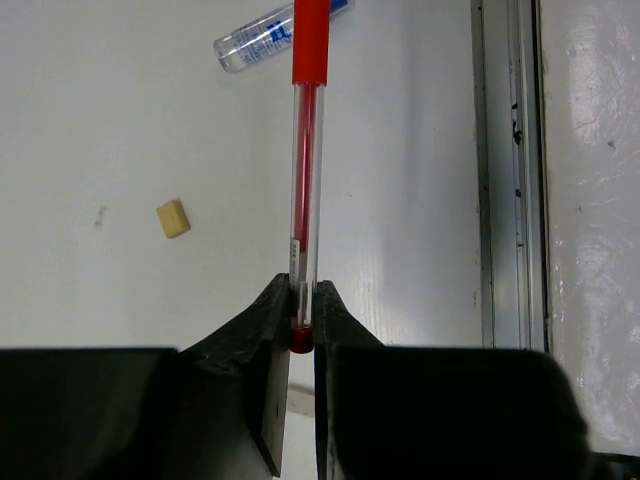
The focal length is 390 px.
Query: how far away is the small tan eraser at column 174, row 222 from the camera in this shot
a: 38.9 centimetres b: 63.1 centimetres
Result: a
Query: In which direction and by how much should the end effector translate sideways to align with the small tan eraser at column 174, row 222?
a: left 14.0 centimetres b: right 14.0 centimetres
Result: a
